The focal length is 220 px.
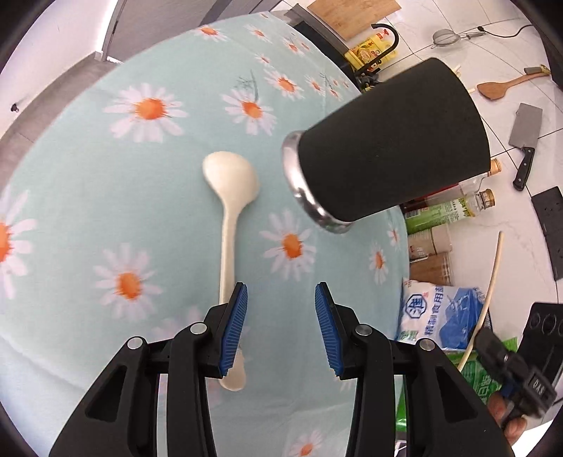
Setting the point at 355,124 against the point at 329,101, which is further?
the point at 329,101

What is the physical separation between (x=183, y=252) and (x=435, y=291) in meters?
0.332

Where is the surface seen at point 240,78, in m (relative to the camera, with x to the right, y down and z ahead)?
(-0.044, -0.164, 0.181)

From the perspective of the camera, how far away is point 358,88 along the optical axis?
0.579 m

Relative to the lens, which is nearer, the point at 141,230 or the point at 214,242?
the point at 141,230

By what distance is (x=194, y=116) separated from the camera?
0.134 metres

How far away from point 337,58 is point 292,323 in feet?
3.476

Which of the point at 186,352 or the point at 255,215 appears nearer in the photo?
the point at 186,352

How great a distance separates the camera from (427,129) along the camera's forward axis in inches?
4.13

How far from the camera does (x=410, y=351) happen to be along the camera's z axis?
6.3 centimetres

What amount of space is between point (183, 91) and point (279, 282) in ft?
0.548

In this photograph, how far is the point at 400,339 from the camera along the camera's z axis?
252 mm

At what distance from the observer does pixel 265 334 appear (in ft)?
0.424

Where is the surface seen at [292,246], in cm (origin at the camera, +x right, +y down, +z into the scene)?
(0.7, 0.9, 16.6)

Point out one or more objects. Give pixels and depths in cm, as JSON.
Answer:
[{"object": "white spoon", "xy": [230, 197], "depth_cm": 13.2}]

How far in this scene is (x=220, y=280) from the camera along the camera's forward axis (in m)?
0.120

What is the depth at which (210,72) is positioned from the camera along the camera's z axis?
15.6cm

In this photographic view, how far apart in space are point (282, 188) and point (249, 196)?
4.1 centimetres
